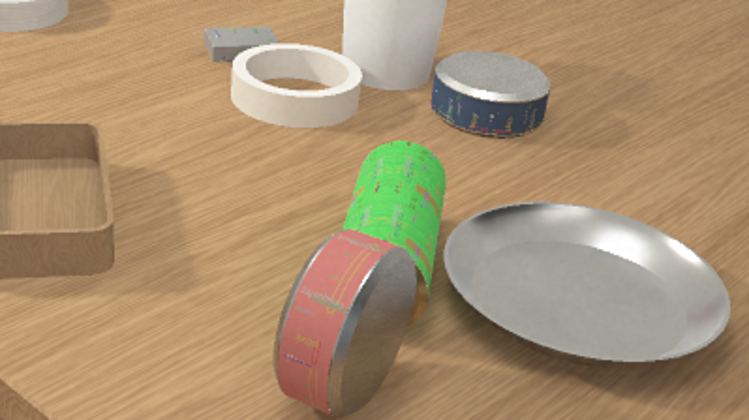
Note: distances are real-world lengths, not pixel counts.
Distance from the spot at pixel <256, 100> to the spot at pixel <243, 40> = 11.0 cm
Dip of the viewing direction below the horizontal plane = 30 deg
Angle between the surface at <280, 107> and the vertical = 0 deg
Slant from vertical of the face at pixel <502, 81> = 90 deg
